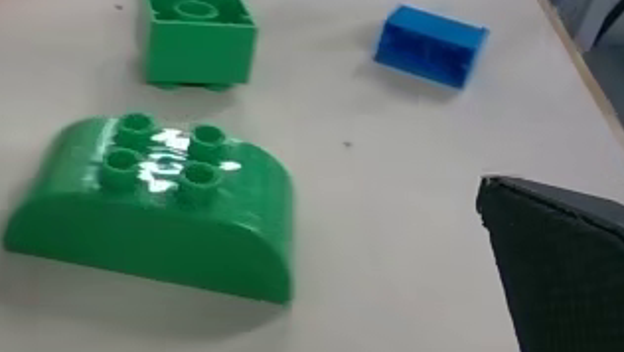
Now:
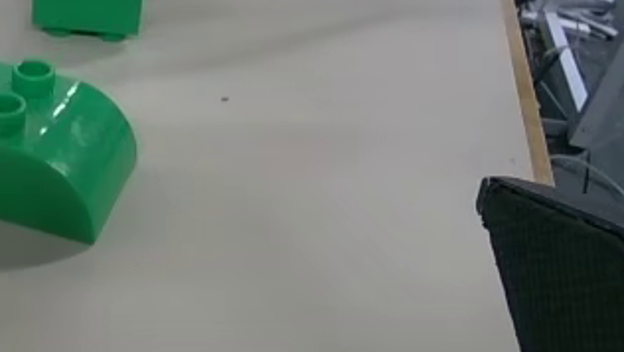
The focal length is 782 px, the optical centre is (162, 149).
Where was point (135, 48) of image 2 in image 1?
[247, 97]
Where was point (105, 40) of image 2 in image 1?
[212, 90]
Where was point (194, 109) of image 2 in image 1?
[322, 156]
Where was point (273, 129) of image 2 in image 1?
[402, 171]
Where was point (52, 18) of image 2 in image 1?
[166, 73]
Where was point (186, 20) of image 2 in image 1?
[278, 64]
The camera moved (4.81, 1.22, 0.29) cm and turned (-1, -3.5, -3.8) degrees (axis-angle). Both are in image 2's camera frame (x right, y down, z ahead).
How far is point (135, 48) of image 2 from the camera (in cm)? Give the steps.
Match in image 1: (247, 97)
Lens distortion: small
Without the rotation = (247, 97) rotated by (1, 3.5, 3.8) degrees = (300, 90)
Shift in x = 300 - 135 = 165 px
Pixels from centre = 300 - 162 = 138 px
Depth = (focal length * move right - pixels from centre * move ahead) / shift = (782 * 4.81 - 138 * 0.29) / 165 = (3761.42 - 40.02) / 165 = 3721.4 / 165 = 22.6 cm
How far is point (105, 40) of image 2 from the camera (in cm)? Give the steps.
Match in image 1: (212, 90)
Lens distortion: small
Without the rotation = (212, 90) rotated by (1, 3.5, 3.8) degrees = (265, 81)
Shift in x = 265 - 105 = 160 px
Pixels from centre = 265 - 162 = 103 px
Depth = (focal length * move right - pixels from centre * move ahead) / shift = (782 * 4.81 - 103 * 0.29) / 160 = (3761.42 - 29.87) / 160 = 3731.55 / 160 = 23.3 cm
